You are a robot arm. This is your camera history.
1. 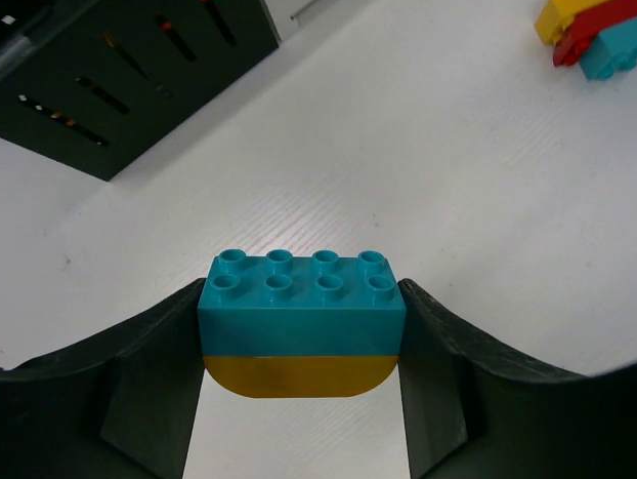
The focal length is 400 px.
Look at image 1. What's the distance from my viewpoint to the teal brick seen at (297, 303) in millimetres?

Close to 121 mm.

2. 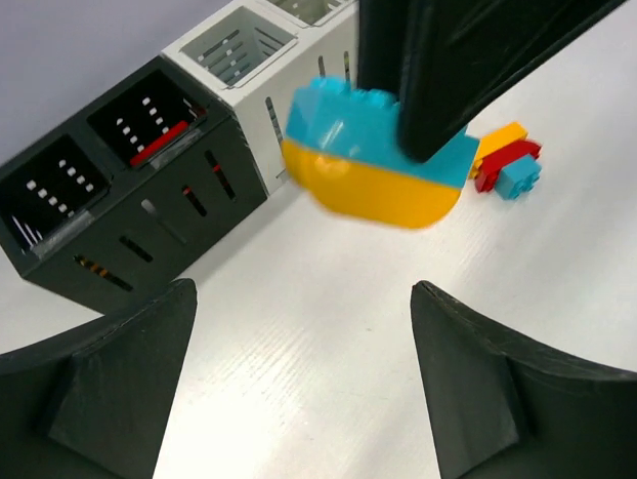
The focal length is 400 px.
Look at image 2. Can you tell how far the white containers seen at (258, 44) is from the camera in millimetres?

The camera is 391 mm from the white containers seen at (258, 44).

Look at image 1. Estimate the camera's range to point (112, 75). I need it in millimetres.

It's roughly 257 mm from the lens.

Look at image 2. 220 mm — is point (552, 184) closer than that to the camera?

No

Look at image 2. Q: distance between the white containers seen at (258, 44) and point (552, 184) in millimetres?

I'd say 320 mm.

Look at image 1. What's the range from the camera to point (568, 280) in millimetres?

Roughly 273 mm from the viewpoint.

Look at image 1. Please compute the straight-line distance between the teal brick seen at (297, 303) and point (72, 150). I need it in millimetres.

~255 mm

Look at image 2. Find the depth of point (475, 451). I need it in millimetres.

Around 88 mm.

